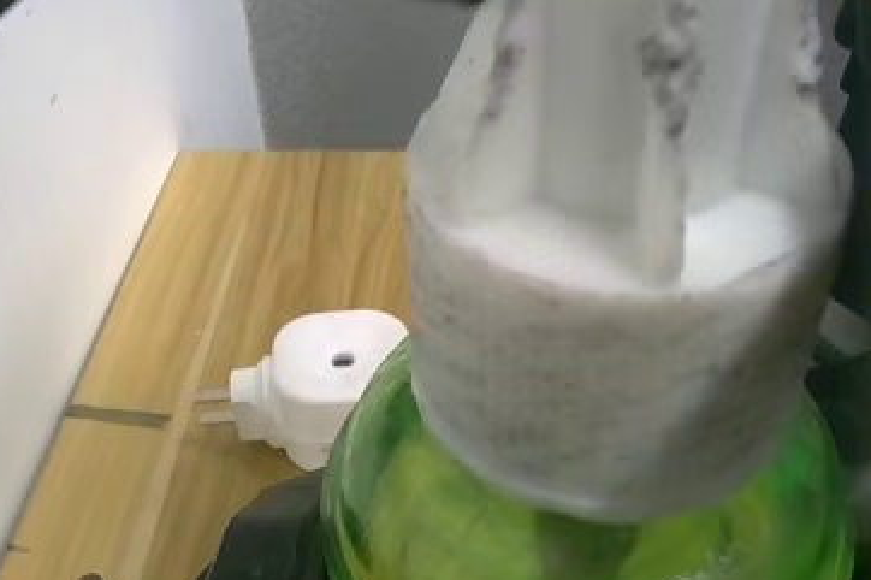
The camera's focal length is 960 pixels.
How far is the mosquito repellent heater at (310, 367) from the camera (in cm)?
38.6
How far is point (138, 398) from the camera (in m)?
0.419
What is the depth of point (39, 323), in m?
0.401
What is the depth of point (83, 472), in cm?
39.1
